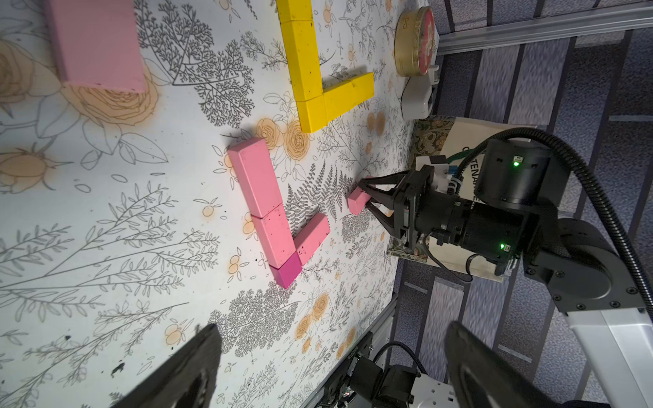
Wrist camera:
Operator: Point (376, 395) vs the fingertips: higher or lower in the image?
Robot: In the image, point (376, 395) appears lower than the fingertips.
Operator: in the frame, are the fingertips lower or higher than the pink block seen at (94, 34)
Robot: The fingertips are lower in the frame.
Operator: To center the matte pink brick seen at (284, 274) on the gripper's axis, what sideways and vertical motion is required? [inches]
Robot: The in-plane displacement from the gripper axis to the matte pink brick seen at (284, 274) amounts to 1.9 inches to the left and 3.4 inches down.
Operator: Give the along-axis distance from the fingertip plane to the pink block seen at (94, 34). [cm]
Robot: The along-axis distance from the fingertips to the pink block seen at (94, 34) works out to 6.6 centimeters.
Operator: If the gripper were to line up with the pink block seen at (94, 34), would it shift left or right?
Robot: To reach the pink block seen at (94, 34), the hand has to go left.
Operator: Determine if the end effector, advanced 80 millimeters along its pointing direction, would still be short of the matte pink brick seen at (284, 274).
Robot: yes
